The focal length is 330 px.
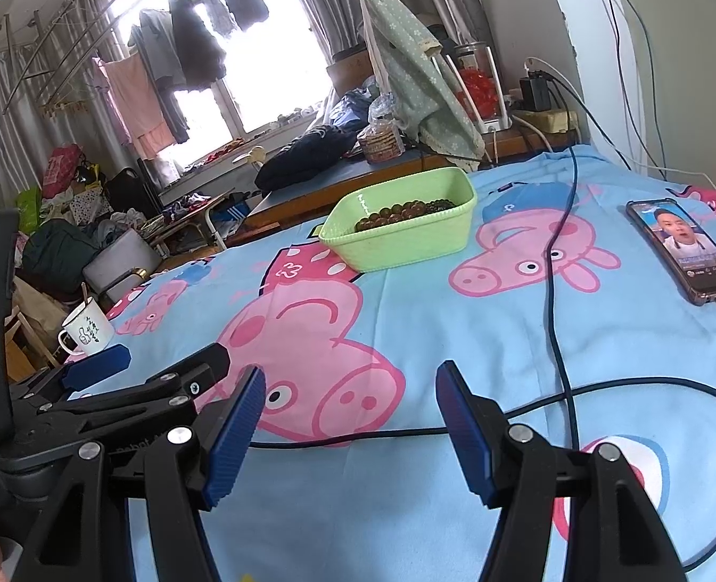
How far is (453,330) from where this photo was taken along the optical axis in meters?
0.239

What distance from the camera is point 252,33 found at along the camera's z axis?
1.473 meters

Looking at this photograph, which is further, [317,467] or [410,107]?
[410,107]

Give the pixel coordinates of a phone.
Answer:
(687, 251)

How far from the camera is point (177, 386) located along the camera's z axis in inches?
4.30

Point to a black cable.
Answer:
[552,300]

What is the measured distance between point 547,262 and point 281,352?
25.7cm

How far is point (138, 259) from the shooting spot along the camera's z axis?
1.612m

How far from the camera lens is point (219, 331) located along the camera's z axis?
366 mm

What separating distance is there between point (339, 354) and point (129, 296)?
0.665 m

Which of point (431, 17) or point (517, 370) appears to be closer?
point (517, 370)

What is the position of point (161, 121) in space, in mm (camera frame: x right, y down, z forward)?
(-1143, -993, 1462)

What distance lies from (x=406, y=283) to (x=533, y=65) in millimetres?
499

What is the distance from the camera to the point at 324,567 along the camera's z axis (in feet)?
0.418

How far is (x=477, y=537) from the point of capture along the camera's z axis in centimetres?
11.8

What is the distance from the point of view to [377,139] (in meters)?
0.567

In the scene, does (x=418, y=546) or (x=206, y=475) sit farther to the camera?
(x=418, y=546)

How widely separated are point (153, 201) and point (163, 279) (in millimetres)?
1766

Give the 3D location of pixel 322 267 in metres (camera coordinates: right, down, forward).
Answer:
(-0.044, -0.029, 0.403)
